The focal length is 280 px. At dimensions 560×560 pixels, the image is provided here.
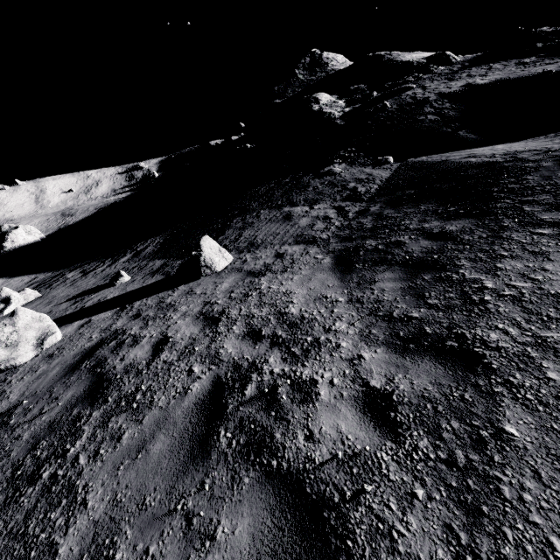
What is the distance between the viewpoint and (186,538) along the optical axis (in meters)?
2.27

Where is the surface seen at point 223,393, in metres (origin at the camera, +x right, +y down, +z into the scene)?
(-0.73, 1.46, 3.60)

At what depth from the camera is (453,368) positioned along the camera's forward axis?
289 cm

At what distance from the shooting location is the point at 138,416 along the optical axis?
12.0 feet

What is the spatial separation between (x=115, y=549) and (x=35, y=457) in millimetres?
2230

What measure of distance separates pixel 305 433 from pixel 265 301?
123 inches

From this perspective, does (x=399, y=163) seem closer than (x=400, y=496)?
No

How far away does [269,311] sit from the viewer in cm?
521

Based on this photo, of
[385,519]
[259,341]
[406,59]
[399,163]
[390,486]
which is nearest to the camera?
[385,519]

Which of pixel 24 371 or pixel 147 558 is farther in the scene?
pixel 24 371

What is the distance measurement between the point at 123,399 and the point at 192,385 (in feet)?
3.67

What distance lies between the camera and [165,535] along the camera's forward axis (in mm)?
2344

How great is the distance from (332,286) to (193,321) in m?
2.94

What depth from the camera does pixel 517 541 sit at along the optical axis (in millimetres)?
1708

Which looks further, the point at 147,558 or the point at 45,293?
the point at 45,293

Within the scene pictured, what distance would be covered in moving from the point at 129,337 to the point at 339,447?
5222mm

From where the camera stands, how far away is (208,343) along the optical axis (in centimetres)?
480

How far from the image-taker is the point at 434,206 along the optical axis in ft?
23.7

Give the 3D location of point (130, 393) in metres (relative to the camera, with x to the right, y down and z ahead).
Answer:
(-2.22, 1.69, 4.17)

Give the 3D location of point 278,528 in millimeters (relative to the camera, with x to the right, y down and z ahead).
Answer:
(-10, 1898, 2143)

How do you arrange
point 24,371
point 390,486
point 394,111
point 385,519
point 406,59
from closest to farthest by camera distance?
point 385,519 < point 390,486 < point 24,371 < point 394,111 < point 406,59

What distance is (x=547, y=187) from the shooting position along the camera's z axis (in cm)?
573

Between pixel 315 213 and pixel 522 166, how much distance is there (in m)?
6.10
